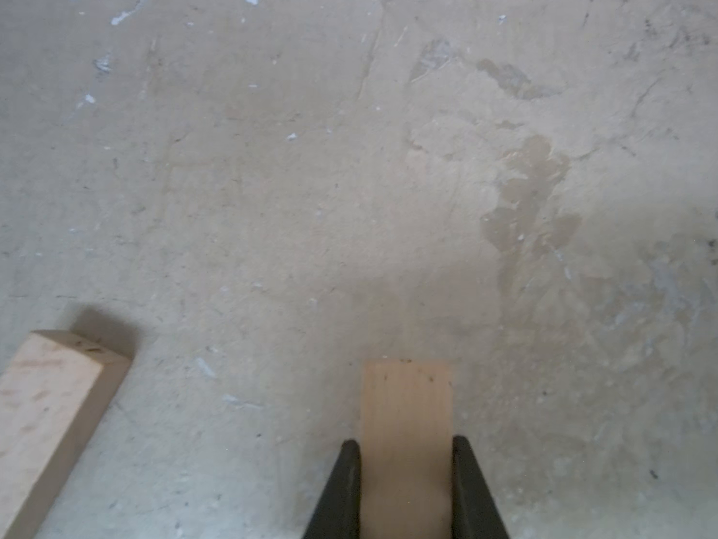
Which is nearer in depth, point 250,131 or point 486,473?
point 486,473
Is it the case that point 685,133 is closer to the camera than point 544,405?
No
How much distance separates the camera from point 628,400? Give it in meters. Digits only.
0.126
